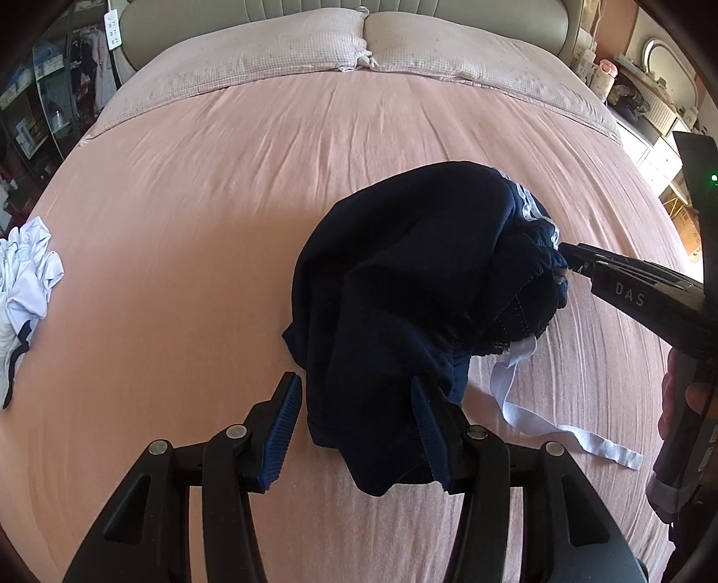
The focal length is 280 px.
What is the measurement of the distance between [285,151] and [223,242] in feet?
0.40

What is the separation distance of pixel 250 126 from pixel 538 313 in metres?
0.36

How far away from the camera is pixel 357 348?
0.12m

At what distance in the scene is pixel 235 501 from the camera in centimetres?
4.8

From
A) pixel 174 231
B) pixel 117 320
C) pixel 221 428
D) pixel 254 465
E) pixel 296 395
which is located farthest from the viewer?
pixel 174 231

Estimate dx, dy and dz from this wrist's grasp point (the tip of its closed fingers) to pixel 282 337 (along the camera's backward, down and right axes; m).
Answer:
(-0.041, -0.015, -0.046)

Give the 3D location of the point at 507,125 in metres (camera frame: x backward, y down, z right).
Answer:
(-0.303, -0.274, 0.229)

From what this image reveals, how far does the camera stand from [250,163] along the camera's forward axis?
240mm

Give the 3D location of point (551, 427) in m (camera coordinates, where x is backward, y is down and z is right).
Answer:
(-0.149, 0.087, 0.142)

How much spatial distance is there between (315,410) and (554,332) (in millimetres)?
187

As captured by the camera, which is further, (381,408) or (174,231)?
(174,231)

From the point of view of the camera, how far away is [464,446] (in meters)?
0.07

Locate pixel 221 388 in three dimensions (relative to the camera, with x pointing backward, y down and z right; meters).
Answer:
(-0.156, 0.052, -0.085)

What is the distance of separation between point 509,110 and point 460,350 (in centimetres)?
46.8

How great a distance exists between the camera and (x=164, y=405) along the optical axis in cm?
14.9

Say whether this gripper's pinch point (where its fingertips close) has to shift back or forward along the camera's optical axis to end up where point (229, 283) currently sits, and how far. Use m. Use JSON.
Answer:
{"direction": "forward", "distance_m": 0.055}

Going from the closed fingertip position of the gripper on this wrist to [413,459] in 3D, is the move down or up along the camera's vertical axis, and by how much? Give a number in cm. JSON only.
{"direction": "down", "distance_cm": 3.5}

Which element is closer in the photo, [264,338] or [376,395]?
[376,395]

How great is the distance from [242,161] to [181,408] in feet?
0.78

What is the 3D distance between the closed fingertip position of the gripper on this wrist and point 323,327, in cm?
3.0

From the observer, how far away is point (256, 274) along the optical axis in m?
0.19

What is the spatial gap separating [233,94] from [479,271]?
1.585 feet

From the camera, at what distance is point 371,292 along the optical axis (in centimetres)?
12.2

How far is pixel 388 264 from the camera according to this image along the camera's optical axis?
4.79 inches

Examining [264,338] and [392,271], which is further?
[264,338]

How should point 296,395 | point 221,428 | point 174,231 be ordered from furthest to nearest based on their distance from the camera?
1. point 174,231
2. point 221,428
3. point 296,395

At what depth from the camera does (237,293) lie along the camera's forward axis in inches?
7.19
